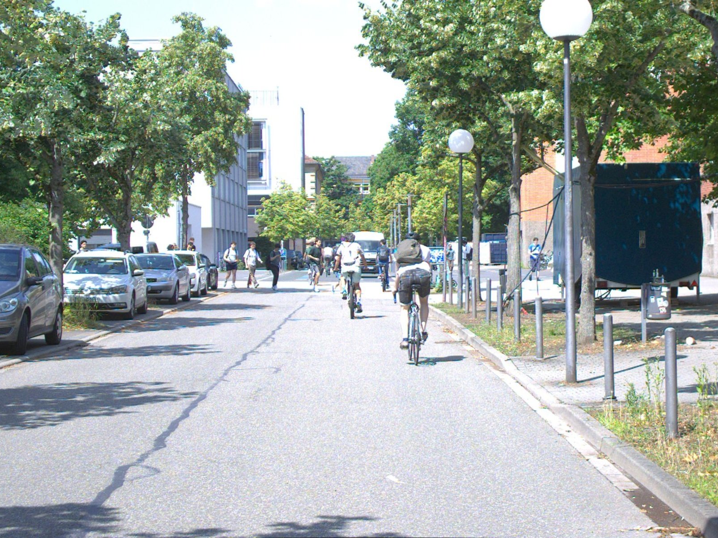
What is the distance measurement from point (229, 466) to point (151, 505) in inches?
60.5

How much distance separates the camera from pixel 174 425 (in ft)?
43.2

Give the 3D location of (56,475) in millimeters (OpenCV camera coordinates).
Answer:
(-2030, 1380, 10326)

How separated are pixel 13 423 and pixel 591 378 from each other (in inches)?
253

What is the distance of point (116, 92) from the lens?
31748mm

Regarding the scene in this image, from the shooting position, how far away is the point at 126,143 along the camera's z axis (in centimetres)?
3673

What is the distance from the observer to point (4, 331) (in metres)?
21.5

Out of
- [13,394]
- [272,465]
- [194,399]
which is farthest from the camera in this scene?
[13,394]

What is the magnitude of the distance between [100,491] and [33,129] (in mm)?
18193

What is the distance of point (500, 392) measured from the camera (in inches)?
624

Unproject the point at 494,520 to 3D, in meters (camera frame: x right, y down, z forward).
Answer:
(0.76, 1.39, 8.56)

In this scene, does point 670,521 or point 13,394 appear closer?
point 670,521

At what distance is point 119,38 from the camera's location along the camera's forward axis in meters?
29.2

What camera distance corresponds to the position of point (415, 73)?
30028mm

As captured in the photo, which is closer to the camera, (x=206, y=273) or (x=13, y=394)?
(x=13, y=394)

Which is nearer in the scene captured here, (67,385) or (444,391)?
(444,391)

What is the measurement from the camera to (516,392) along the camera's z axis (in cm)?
1589

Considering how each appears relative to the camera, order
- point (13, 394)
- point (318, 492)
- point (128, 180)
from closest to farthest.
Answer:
point (318, 492)
point (13, 394)
point (128, 180)

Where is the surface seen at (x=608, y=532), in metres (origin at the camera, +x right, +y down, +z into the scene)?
(1.34, 1.41, 8.24)

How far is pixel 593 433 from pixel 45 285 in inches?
487

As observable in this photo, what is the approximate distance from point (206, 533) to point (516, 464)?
3.16m

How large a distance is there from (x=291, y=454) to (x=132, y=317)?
909 inches

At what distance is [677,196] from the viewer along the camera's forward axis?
3202cm
